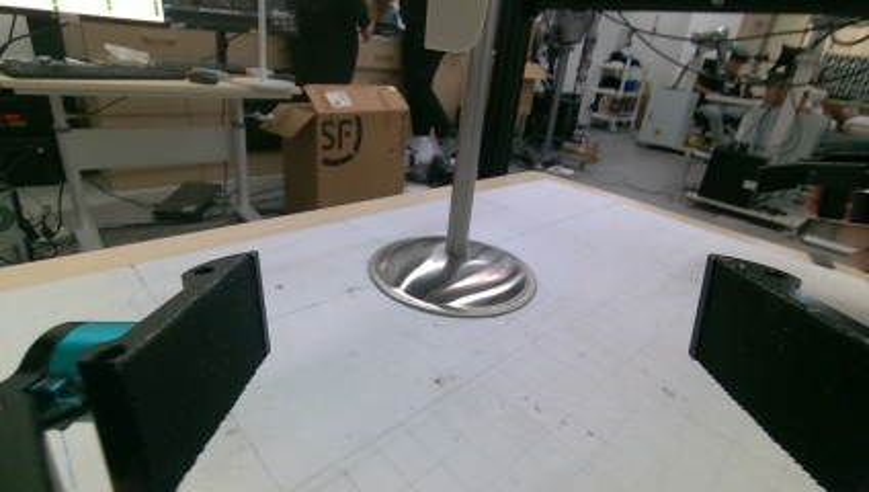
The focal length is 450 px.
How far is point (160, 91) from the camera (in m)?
1.296
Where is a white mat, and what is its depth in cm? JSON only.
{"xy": [574, 339], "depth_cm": 32.6}
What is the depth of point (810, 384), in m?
0.064
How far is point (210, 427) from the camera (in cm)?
7.0
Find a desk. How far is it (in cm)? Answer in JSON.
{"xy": [126, 87], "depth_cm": 125.9}
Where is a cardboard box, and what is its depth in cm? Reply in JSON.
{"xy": [341, 138], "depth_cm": 190.7}
